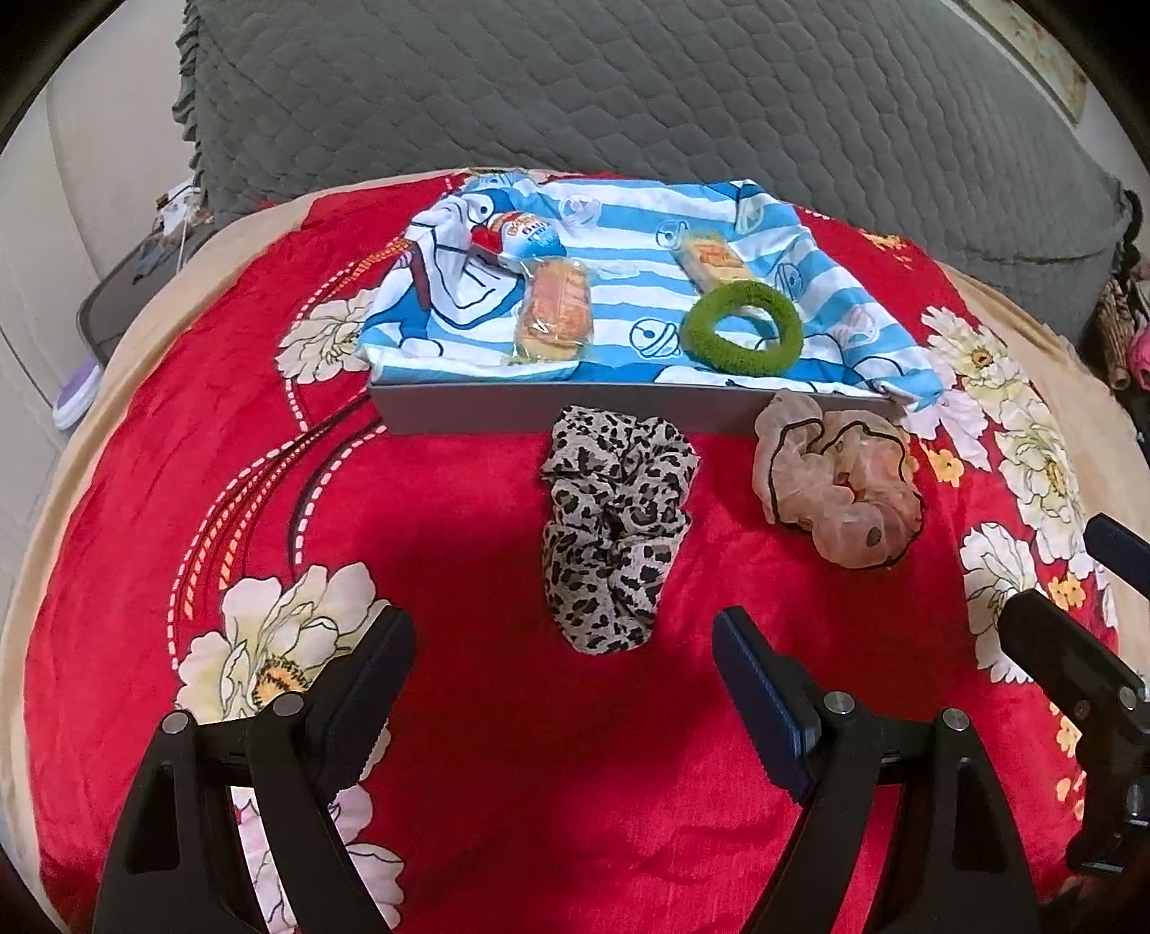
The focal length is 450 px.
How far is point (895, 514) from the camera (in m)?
0.17
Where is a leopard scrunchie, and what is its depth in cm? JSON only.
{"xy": [615, 529], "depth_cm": 18.1}
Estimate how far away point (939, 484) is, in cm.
19.9
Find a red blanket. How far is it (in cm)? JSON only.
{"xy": [504, 755], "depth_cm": 14.5}
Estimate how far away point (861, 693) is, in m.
0.15
